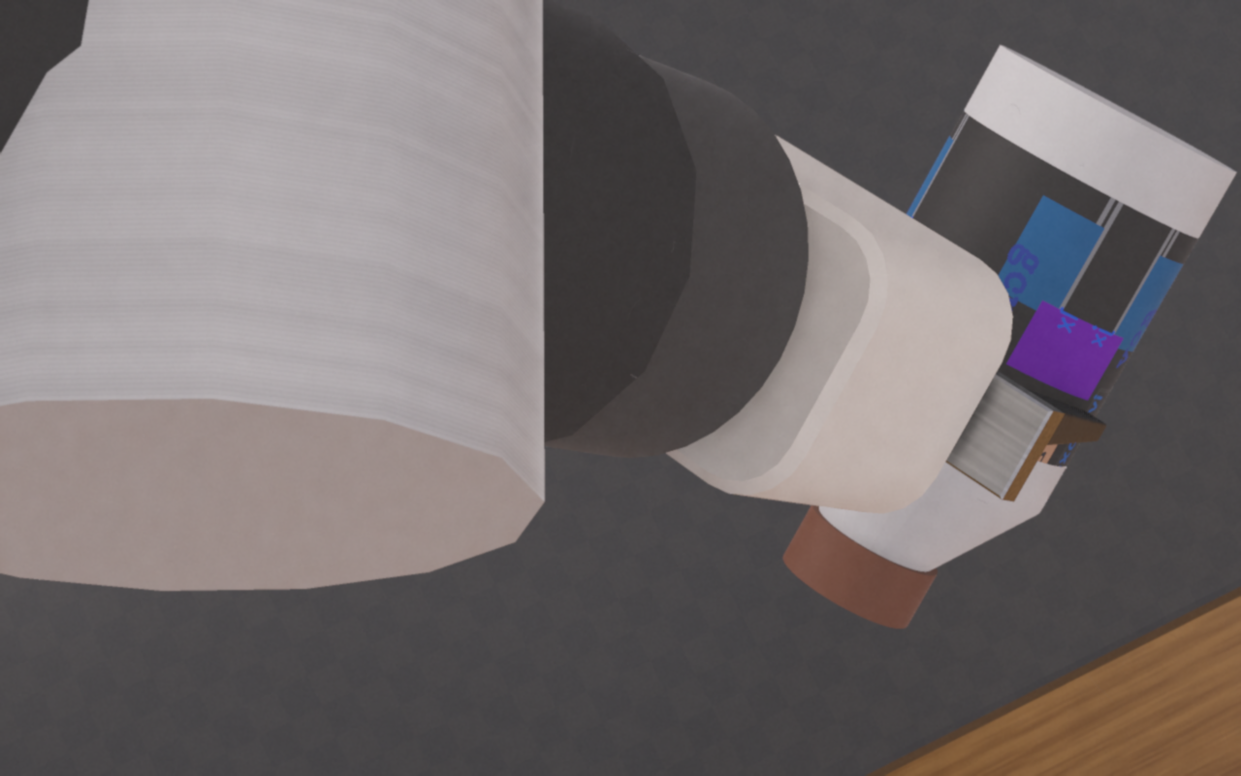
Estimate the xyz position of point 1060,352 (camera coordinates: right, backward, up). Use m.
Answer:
(0.087, -0.528, 0.007)

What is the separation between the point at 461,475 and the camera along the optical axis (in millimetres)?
329

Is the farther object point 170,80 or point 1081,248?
point 1081,248

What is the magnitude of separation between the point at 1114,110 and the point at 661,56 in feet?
1.24

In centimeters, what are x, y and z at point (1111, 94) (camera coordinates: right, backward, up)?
(16.1, -88.0, 9.6)

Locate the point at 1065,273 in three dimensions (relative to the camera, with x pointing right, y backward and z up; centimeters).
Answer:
(8.7, -52.4, 2.2)

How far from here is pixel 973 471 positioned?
468 millimetres

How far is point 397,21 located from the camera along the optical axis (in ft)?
1.06

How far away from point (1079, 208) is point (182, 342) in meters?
0.26

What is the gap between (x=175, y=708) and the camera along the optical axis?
815 millimetres

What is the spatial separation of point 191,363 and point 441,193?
41 mm

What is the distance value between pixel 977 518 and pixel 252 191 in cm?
26.4

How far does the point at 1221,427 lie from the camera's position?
2.772 feet

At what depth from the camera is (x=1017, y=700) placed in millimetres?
825

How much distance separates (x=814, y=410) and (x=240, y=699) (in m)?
0.42

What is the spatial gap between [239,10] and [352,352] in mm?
43

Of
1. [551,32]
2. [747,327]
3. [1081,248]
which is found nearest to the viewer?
[551,32]

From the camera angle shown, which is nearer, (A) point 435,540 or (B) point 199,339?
(B) point 199,339

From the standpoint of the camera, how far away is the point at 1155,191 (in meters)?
0.52

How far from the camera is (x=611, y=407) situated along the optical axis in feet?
1.34

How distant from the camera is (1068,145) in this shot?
20.48 inches

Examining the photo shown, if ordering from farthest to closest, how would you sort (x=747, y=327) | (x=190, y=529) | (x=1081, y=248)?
(x=1081, y=248), (x=747, y=327), (x=190, y=529)
